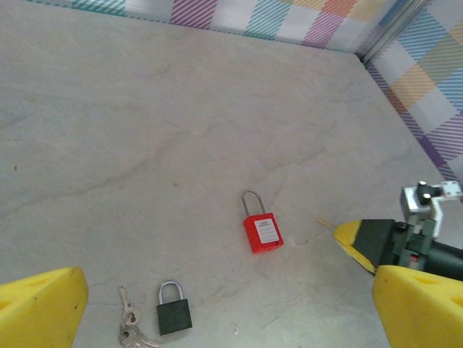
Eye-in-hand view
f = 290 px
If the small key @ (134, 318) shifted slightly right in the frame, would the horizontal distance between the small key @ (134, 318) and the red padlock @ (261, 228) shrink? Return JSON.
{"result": "yes"}
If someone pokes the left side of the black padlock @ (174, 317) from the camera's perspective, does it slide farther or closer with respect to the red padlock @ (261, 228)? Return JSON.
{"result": "closer"}
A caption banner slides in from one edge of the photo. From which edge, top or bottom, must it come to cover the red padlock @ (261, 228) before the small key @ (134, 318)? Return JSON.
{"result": "top"}
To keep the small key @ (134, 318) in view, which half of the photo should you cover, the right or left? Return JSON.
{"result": "right"}
